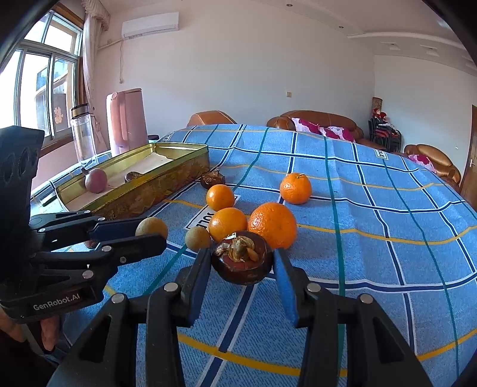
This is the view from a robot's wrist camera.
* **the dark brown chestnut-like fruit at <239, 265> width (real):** 3.6 cm
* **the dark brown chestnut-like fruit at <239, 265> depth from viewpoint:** 10.6 cm
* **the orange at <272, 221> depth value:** 15.8 cm
